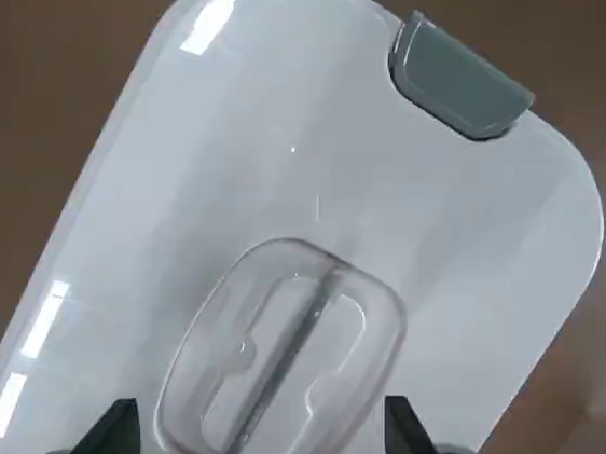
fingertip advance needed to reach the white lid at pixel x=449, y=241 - 4.2 cm
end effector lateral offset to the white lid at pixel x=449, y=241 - right: 8.2 cm
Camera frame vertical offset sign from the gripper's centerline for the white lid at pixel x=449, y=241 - up
